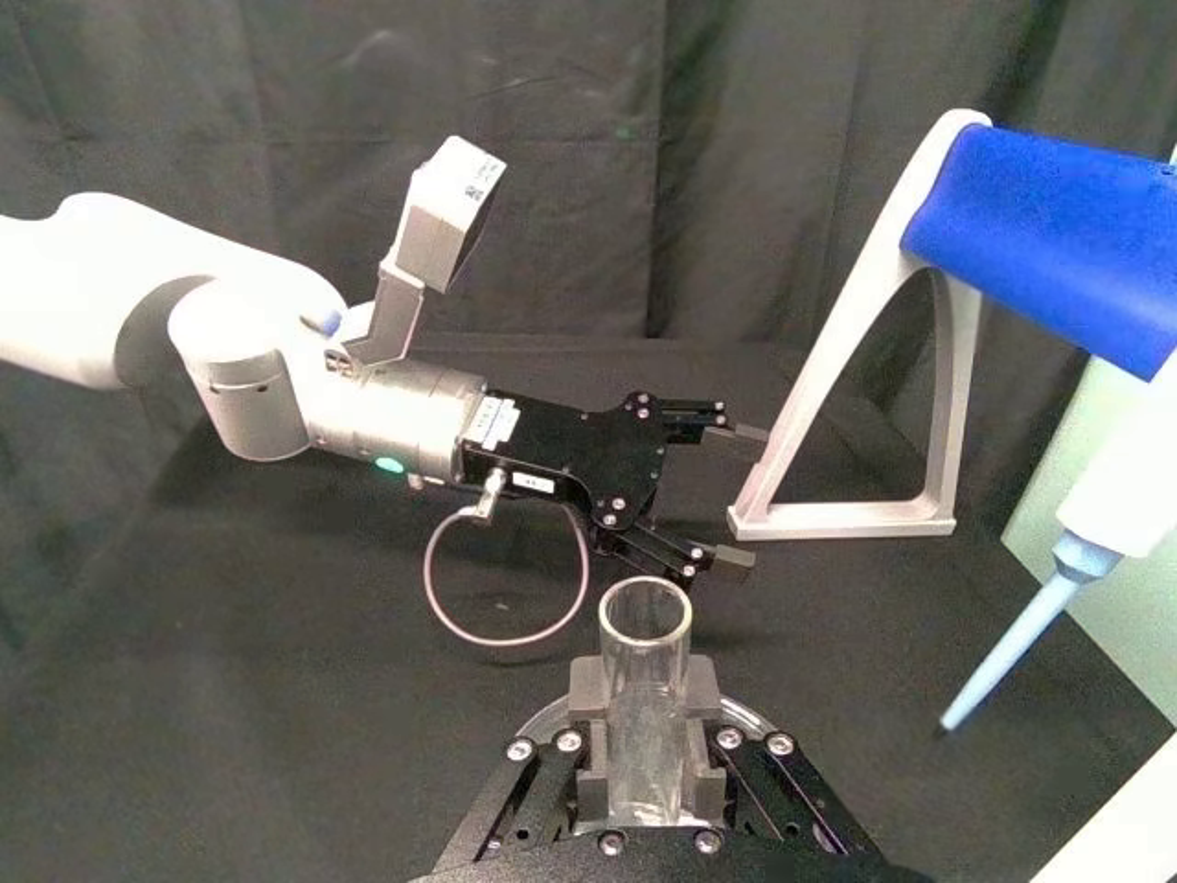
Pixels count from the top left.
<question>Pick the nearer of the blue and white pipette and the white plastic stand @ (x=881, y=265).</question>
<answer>blue and white pipette</answer>
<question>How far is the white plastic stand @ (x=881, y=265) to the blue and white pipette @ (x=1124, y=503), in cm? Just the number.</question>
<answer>21.9</answer>
